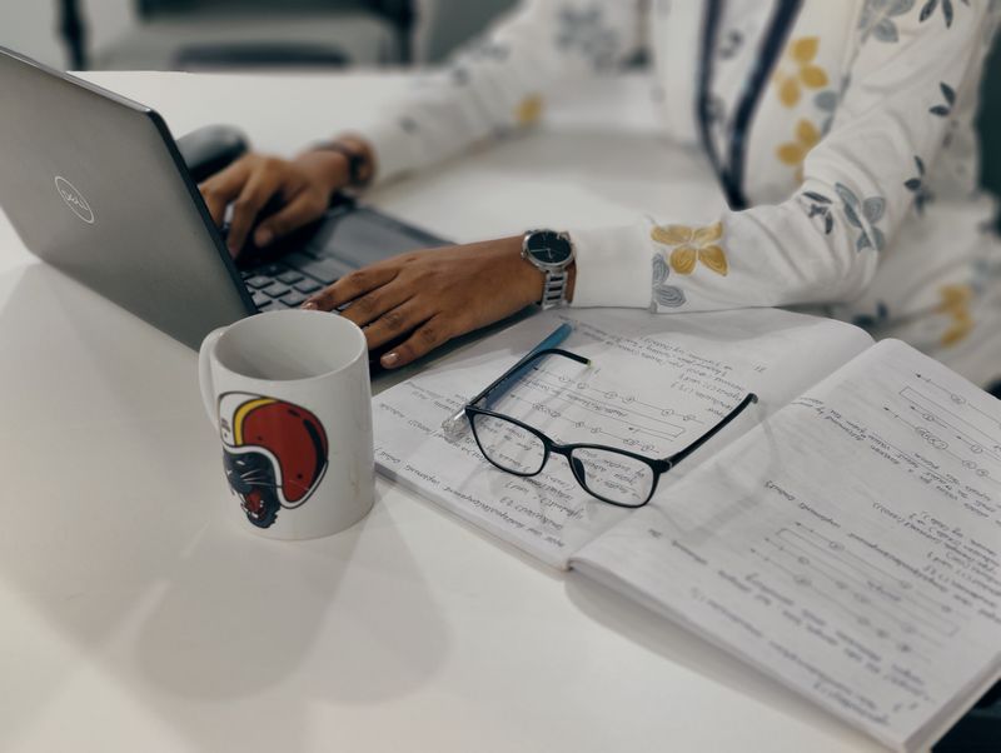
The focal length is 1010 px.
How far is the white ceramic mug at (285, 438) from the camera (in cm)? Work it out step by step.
Opposite edges: (285, 310), (285, 540)
Physical size across the view: about 13.7 cm
Apparent size = 540 - 310 = 230 px
Depth = focal length * physical size / apparent size = 1010 * 13.7 / 230 = 60.2 cm
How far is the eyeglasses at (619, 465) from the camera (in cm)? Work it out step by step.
Opposite edges: (462, 410), (755, 396)
Physical size across the view: about 19.2 cm
Apparent size = sqrt((755 - 462)^2 + (410 - 396)^2) = 293 px
Depth = focal length * physical size / apparent size = 1010 * 19.2 / 293 = 66.2 cm
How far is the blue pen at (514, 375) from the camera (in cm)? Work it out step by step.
Opposite edges: (444, 433), (581, 355)
Physical size across the view: about 11.7 cm
Apparent size = sqrt((581 - 444)^2 + (433 - 355)^2) = 158 px
Depth = focal length * physical size / apparent size = 1010 * 11.7 / 158 = 74.8 cm
